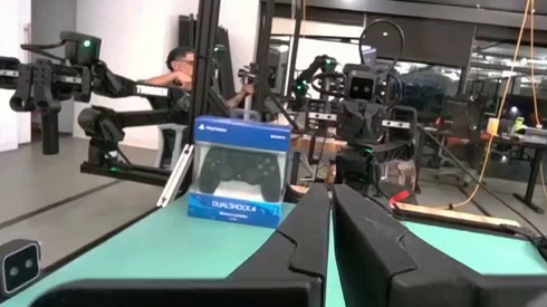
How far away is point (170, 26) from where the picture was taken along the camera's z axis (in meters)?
4.508

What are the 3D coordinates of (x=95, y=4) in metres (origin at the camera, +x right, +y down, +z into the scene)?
(-2.222, -1.864, 4.687)

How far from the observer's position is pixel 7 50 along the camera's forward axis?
3975 mm

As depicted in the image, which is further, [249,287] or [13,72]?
[13,72]

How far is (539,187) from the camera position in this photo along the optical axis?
4.114 metres

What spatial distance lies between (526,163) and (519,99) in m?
0.760

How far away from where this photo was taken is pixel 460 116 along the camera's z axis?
380.3 centimetres

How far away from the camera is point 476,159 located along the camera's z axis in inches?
154.32

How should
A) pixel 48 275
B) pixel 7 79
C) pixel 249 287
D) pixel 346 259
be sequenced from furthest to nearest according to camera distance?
pixel 7 79
pixel 48 275
pixel 346 259
pixel 249 287

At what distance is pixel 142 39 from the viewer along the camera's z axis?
4598 millimetres

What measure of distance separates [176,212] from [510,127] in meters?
4.138

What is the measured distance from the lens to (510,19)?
3.602 m

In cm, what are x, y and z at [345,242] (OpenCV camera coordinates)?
(1.7, 2.1, 8.7)

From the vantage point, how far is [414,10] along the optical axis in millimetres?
3787

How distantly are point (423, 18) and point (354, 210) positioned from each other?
14.100 feet

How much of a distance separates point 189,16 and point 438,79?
3.003 meters

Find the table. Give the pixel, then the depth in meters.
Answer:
(132, 268), 0.508 meters

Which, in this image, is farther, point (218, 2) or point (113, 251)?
point (218, 2)
